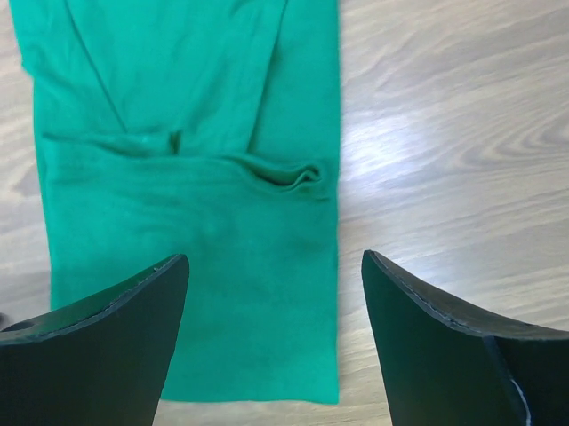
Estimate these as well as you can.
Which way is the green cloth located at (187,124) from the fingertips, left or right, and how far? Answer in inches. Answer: Left by 2.5 inches
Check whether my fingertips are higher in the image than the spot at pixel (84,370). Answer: Yes
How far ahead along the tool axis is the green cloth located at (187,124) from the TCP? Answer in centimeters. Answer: 12.6 centimeters
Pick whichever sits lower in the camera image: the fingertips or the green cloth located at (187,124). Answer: The fingertips
